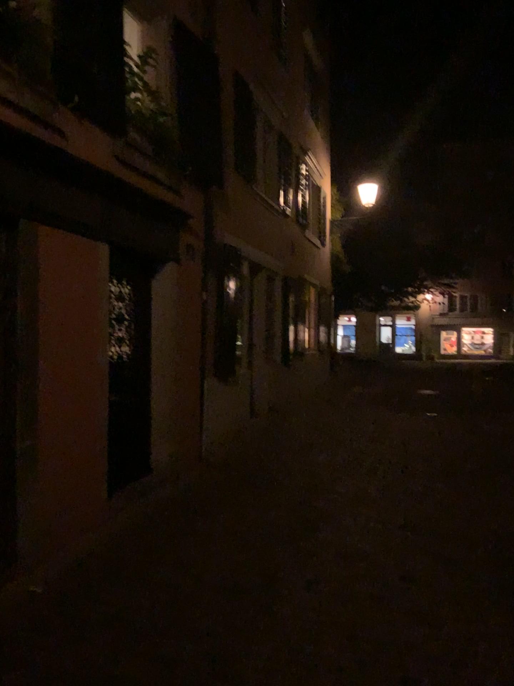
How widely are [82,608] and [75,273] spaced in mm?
2116

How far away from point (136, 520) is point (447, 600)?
2.22 meters

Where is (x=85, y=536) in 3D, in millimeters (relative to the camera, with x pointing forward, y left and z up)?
(3924, 1169, -1375)

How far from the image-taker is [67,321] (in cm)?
387

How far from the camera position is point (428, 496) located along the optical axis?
15.7 ft

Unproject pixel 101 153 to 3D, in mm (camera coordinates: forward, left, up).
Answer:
(4203, 1134, 1342)

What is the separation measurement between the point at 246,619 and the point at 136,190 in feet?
10.9

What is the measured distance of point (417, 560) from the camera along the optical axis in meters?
3.55

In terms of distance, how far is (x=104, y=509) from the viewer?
14.3ft

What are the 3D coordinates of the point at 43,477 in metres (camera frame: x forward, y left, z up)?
(3.64, 1.36, -0.90)

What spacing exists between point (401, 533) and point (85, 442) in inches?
91.3

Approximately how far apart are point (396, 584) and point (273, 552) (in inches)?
32.7

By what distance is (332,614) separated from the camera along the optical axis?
2.96m

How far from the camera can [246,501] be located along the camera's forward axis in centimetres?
468

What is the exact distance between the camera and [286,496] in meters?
4.83

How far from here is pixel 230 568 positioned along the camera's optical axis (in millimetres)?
3488

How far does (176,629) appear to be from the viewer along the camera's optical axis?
112 inches
